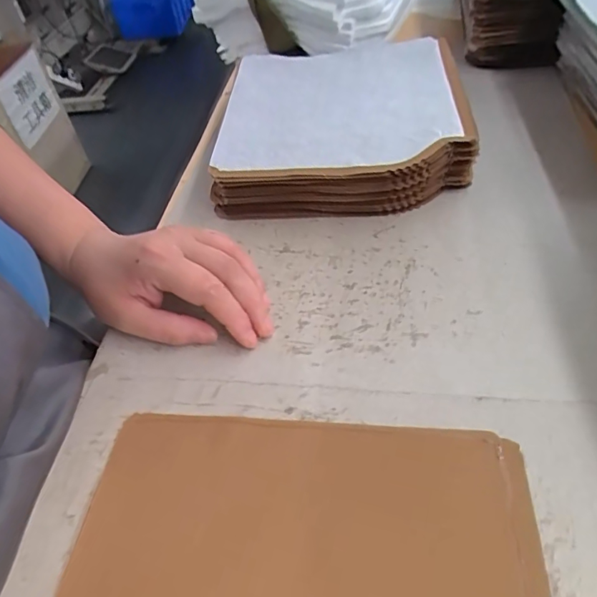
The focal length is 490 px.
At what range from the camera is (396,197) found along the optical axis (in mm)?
401

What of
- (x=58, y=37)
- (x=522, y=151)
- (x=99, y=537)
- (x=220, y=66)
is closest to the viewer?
(x=99, y=537)

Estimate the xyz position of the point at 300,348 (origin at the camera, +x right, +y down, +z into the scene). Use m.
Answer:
(0.001, 0.033, 0.323)

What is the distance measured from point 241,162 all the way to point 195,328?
0.510 ft

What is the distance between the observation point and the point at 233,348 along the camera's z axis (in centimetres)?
32.6

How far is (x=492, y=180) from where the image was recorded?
1.410ft

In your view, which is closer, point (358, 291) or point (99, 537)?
point (99, 537)

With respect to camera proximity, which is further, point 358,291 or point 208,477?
point 358,291

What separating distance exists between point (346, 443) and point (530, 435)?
10.0 centimetres

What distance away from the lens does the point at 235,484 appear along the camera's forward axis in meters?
0.257

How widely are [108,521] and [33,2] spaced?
2.722 metres

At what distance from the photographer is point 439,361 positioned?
305mm

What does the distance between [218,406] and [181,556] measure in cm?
8.3

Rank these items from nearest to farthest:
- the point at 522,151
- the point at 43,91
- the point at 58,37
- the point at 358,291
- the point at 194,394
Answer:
the point at 194,394 < the point at 358,291 < the point at 522,151 < the point at 43,91 < the point at 58,37

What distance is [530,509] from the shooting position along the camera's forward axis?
0.241m

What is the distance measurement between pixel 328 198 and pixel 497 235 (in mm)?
134

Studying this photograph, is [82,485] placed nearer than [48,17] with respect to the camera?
Yes

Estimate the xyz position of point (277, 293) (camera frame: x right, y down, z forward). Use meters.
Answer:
(-0.015, -0.003, 0.357)

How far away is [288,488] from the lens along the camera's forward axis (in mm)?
256

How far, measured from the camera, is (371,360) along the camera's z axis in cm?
31.1

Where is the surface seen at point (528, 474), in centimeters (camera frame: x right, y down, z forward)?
(11.9, 9.1, 25.4)

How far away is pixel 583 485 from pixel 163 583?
21.0cm

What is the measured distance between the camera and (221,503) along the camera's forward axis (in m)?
0.251
